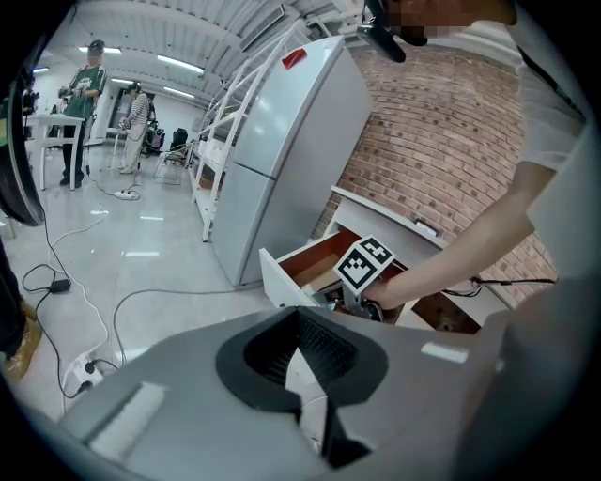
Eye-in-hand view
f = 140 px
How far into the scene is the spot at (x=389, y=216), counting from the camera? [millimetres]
278 mm.
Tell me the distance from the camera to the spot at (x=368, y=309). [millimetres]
232 mm.
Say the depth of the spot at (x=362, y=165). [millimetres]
880 mm.
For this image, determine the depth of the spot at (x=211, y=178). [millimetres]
1777 mm.
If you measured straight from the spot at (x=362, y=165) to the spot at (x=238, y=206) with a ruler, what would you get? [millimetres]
851 mm.
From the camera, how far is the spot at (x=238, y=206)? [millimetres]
719 mm.
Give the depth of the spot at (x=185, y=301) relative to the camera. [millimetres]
571 mm.
